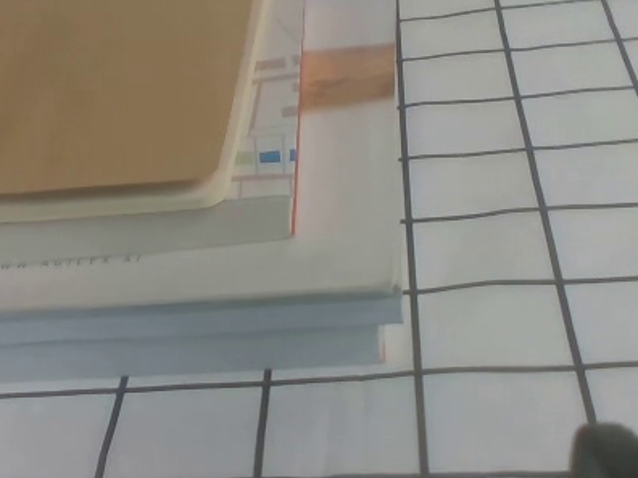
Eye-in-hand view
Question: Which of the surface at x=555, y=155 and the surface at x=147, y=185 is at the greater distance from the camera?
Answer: The surface at x=555, y=155

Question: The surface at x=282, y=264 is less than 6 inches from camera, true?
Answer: No

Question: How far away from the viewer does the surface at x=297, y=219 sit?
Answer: 13.1 inches

